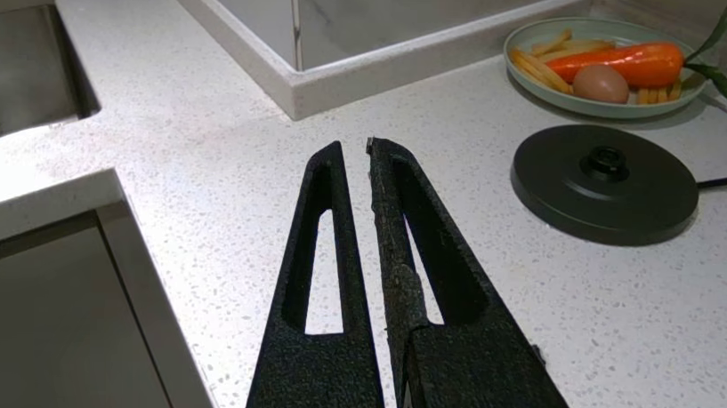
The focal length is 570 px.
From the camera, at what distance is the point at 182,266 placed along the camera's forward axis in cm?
40.9

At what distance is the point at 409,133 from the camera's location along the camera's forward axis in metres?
0.539

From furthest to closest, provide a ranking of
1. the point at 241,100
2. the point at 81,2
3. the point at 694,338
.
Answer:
the point at 81,2
the point at 241,100
the point at 694,338

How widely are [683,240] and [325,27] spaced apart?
34.4cm

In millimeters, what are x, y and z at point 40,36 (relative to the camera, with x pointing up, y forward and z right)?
(257, 827, -496)

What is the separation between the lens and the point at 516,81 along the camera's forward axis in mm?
608

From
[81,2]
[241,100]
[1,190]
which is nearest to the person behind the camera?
[1,190]

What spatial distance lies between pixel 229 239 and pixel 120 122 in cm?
21.3

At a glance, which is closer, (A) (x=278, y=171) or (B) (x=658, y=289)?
(B) (x=658, y=289)

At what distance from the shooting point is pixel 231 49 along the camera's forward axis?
2.117ft

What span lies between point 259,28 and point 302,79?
0.093 metres

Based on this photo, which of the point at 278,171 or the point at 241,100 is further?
the point at 241,100

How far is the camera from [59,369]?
2.031 feet

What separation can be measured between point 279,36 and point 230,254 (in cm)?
23.8

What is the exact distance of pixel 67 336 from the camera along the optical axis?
59.9 cm

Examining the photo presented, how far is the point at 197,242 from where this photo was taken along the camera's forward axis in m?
0.428

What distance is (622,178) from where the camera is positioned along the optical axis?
46.3 centimetres

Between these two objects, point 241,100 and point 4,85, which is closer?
point 241,100

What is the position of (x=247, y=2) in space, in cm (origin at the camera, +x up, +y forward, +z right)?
(21.3, 58.7, -12.4)

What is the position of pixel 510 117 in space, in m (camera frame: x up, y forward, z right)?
(0.083, 0.558, 0.139)

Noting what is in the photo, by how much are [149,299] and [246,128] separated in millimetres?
238

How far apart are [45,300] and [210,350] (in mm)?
302

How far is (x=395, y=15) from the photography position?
1.849 ft
